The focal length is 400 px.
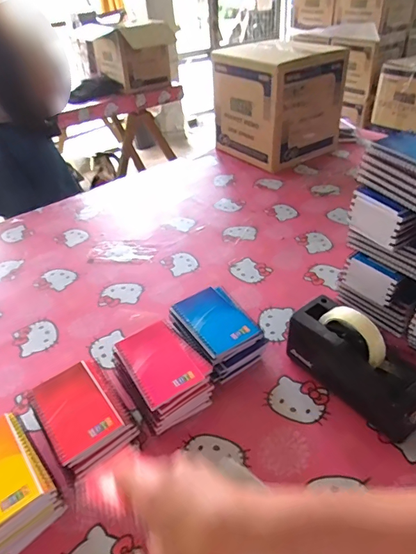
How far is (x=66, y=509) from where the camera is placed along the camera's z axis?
1.557 ft

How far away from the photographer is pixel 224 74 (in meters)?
1.186

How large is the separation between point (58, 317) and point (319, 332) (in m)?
0.475

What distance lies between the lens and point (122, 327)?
0.717 m

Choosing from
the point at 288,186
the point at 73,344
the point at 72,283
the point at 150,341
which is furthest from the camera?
the point at 288,186

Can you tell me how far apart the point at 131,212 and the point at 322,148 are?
0.631m

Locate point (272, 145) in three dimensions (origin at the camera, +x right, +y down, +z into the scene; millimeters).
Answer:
(186, -376, 1140)

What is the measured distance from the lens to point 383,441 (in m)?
0.527

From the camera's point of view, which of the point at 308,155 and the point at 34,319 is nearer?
the point at 34,319

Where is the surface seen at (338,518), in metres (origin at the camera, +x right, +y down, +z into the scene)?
(0.094, 0.175, 0.289)

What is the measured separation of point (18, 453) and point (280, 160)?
1002 mm

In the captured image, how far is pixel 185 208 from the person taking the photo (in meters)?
1.050

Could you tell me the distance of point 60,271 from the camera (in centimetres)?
85.6

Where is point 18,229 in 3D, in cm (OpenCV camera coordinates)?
(-48.5, -12.2, 102.1)

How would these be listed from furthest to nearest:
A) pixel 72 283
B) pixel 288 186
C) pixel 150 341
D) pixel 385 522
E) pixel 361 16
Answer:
1. pixel 361 16
2. pixel 288 186
3. pixel 72 283
4. pixel 150 341
5. pixel 385 522

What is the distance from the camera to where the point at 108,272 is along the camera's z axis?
2.770 feet

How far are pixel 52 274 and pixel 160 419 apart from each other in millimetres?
462

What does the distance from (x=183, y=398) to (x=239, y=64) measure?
0.965 m

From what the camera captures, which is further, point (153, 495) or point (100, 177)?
point (100, 177)

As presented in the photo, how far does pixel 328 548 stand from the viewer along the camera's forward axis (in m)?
0.289

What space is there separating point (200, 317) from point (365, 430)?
0.279 m

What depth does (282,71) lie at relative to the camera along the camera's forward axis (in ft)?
3.333
